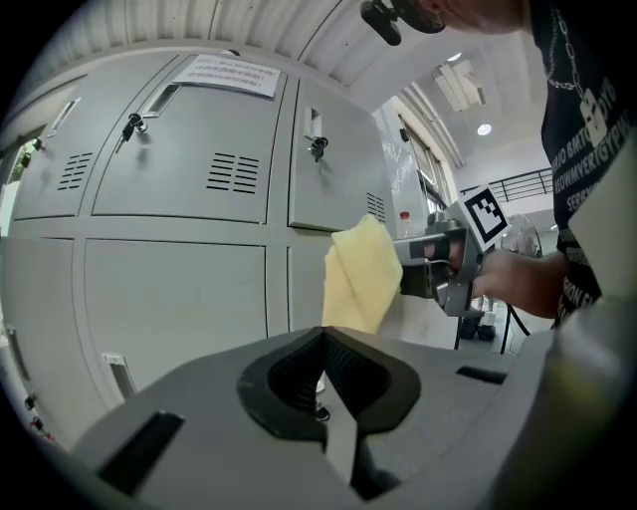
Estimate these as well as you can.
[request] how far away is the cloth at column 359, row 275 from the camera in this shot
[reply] ~15.7 centimetres.
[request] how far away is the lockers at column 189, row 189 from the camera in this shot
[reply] ~15.0 centimetres.
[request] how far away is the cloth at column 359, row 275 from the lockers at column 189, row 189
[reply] ~23.6 centimetres.
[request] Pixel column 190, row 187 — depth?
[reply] ~15.0 centimetres.
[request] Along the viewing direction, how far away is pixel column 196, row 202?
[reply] ~15.5 centimetres.
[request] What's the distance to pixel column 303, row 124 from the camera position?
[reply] ~23.5 centimetres.
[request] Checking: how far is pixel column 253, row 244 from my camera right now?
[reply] ~19.0 centimetres.
